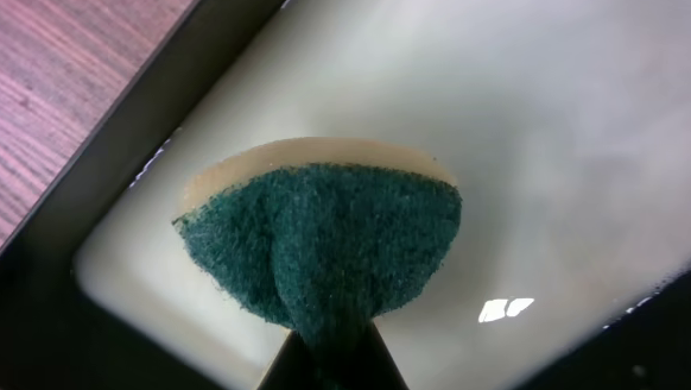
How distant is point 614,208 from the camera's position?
14.1 cm

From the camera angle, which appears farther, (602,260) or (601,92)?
(602,260)

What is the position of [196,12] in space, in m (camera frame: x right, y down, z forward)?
(-0.030, -0.037, 0.077)

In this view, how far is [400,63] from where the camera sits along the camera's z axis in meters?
0.121

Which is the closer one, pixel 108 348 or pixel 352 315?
pixel 352 315

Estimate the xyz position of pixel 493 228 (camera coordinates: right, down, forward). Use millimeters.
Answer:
(54, 12, 142)

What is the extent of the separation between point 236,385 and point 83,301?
0.069 metres

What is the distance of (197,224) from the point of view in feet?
0.258

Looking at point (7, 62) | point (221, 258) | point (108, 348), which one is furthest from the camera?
point (108, 348)

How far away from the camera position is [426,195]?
82 mm

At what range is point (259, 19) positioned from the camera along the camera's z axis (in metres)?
0.110

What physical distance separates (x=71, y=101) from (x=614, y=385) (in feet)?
0.704

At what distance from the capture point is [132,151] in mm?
109

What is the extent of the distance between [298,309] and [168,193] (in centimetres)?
7.7

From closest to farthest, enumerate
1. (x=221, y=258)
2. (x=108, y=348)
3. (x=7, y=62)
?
(x=221, y=258) < (x=7, y=62) < (x=108, y=348)

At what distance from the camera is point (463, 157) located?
133 millimetres

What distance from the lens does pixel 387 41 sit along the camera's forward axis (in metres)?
0.119

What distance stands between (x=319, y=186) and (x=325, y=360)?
3.7 cm

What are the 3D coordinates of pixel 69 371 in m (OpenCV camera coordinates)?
(-0.092, 0.059, 0.124)

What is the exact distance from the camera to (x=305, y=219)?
77mm

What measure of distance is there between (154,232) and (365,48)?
0.096 metres

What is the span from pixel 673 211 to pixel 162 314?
0.644 ft

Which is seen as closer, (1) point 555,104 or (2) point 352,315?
(2) point 352,315
